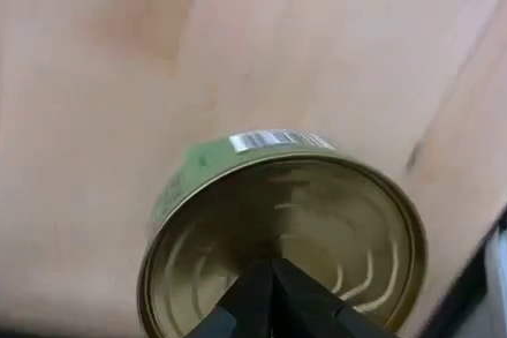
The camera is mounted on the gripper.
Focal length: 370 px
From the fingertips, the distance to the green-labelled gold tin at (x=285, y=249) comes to 0.9 centimetres.
